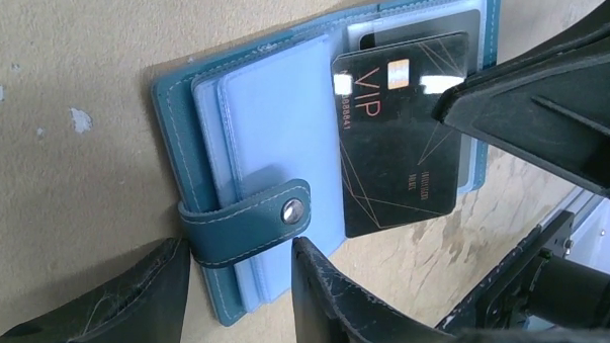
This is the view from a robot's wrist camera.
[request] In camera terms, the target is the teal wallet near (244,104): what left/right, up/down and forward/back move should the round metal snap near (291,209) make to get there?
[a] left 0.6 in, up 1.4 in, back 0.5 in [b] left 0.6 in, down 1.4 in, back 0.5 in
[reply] a
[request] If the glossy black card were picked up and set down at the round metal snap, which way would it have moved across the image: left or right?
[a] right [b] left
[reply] b
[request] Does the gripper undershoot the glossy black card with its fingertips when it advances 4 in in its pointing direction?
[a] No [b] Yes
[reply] a
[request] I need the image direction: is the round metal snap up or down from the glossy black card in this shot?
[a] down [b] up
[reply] a
